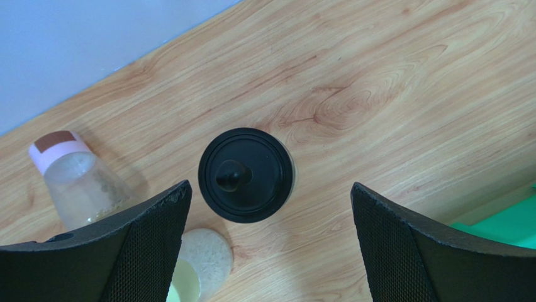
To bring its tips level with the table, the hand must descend 5.1 in.
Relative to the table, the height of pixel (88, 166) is 1.5 in.
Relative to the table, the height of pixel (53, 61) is 2.1 in.
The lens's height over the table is 11.0 in.
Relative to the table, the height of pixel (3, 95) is 1.9 in.
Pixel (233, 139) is 4.4 in above the table.
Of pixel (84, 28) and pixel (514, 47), pixel (514, 47) is lower.
